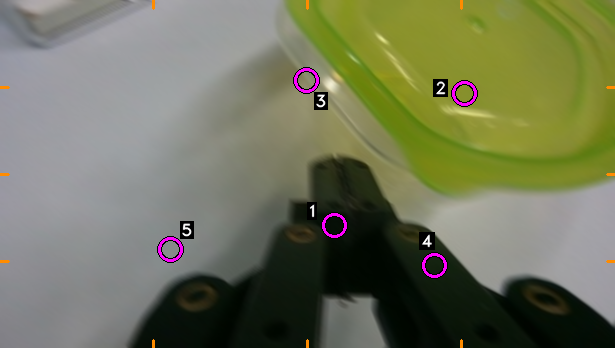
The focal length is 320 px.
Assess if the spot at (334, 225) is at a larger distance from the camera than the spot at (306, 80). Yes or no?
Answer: no
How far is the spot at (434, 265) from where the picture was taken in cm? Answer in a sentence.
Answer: I'd estimate 6.1 cm.
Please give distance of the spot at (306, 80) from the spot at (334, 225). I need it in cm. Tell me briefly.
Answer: Roughly 8.3 cm in a straight line.
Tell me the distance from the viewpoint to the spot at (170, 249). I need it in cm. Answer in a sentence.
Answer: I'd say 10.6 cm.
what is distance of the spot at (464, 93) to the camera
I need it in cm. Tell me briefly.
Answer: 16.3 cm or so.
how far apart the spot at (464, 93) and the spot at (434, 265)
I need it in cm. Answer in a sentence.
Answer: That's roughly 13.1 cm.
